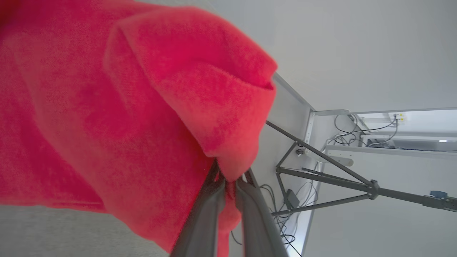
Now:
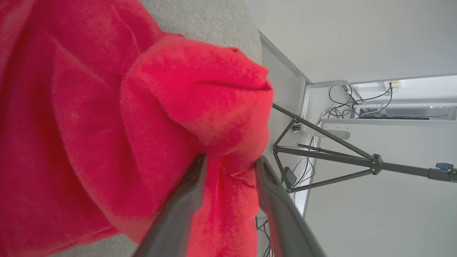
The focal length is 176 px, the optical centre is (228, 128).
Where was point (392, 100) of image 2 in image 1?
[397, 131]
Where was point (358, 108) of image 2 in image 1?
[366, 138]
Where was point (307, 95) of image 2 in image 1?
[311, 122]
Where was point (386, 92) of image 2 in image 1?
[391, 123]
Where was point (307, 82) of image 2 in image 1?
[311, 110]
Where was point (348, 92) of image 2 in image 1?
[354, 121]
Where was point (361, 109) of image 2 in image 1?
[369, 139]
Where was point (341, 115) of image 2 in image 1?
[347, 143]
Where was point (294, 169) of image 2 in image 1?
[297, 193]
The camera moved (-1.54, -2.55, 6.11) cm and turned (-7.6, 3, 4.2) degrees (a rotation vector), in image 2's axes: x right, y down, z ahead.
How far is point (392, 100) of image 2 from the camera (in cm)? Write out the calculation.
Same point in image 1: (397, 131)
Lens distortion: too large to triangulate
Depth by eye ≈ 124.0 cm
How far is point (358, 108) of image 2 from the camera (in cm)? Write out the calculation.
Same point in image 1: (366, 138)
Lens distortion: small
With the camera's turn undone = (366, 138) rotated by (7.6, -3, -4.2) degrees = (352, 105)
Disparity in x = 352 - 358 = -6 px, too small to triangulate
Depth by eye ≈ 147.4 cm
